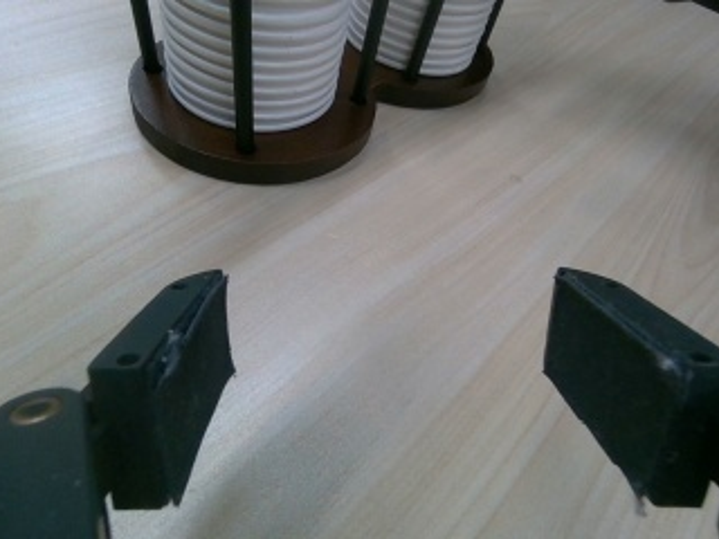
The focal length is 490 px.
Between pixel x=349, y=286 and pixel x=605, y=288, the one lying at greater depth is pixel x=349, y=286.
The 3D distance between pixel x=349, y=286 and pixel x=257, y=306 comes to 3.3 centimetres.
In this image, the depth of pixel x=502, y=196 is roughly 22.1 centimetres.
The distance separating pixel x=279, y=124 and pixel x=502, y=196 is roughly 10.3 centimetres.
Relative to the camera, pixel x=437, y=412 sits at a depth of 14.8 centimetres.
Comparing pixel x=257, y=306 and pixel x=279, y=124, the more distant object is pixel x=279, y=124.
The vector from pixel x=540, y=218 to pixel x=437, y=412 has a length of 10.9 centimetres.
